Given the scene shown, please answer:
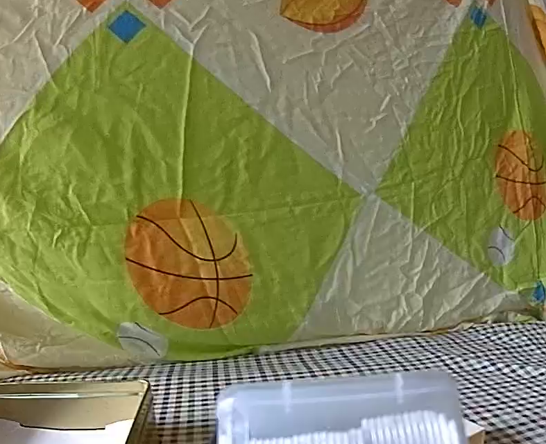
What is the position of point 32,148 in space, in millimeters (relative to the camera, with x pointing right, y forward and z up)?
(-291, 453, 105)

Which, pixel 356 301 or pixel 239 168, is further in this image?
pixel 356 301

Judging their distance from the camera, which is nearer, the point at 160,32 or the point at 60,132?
the point at 60,132

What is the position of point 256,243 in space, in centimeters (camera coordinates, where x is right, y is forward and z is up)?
(-2.1, 52.6, -2.7)

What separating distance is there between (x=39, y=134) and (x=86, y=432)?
0.34 m

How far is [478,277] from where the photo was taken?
61.3 centimetres

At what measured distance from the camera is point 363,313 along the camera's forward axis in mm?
568

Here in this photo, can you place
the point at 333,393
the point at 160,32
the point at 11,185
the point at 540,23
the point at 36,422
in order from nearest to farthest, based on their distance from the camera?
1. the point at 333,393
2. the point at 36,422
3. the point at 11,185
4. the point at 160,32
5. the point at 540,23

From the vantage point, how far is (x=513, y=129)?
0.64 m

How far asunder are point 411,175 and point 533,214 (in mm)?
256

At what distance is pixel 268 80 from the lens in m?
0.54

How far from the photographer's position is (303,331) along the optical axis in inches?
21.52

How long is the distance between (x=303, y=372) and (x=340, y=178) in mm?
255

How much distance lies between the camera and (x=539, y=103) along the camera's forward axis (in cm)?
67.2

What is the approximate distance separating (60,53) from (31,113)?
83 millimetres

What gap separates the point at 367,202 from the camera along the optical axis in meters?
0.57

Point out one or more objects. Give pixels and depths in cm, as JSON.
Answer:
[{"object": "checked tablecloth", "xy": [522, 377], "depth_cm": 40.9}]

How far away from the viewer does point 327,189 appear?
21.75 inches
